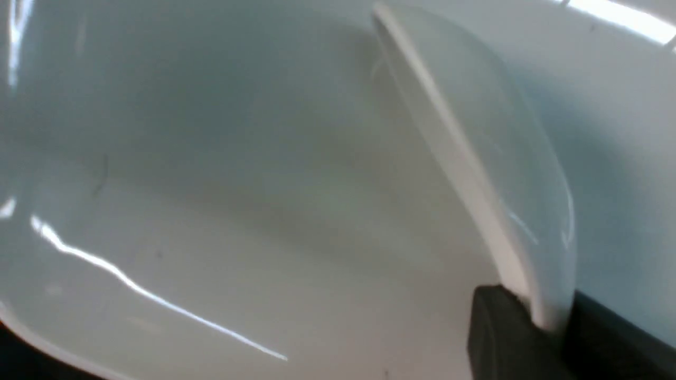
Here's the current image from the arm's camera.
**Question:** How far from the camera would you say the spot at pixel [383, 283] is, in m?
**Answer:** Somewhere near 0.134 m.

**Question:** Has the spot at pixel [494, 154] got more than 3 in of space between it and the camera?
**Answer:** Yes

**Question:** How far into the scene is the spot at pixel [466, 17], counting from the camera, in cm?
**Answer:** The spot at pixel [466, 17] sits about 11.2 cm away.

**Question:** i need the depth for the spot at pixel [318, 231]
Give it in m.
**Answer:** Depth: 0.132 m.

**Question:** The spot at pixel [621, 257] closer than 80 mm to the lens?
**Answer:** No

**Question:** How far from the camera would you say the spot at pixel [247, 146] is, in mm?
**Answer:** Roughly 129 mm.

